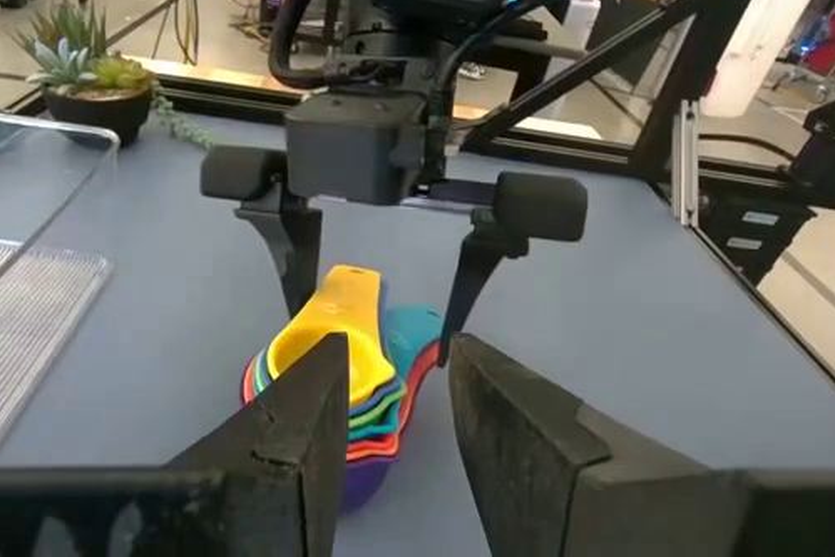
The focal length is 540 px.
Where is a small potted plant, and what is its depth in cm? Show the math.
Position in the image: (102, 91)
Edge pixels: (73, 123), (139, 65)
Apparent size = sqrt((139 - 73)**2 + (123 - 65)**2) = 88 px
Physical size ~ 8.4 cm
Depth = focal length * physical size / apparent size = 540 * 8.4 / 88 = 51.5 cm
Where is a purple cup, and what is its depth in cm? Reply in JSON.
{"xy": [367, 470], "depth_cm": 25.7}
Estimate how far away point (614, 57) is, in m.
0.607
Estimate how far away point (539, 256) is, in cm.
50.1
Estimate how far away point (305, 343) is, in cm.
27.7
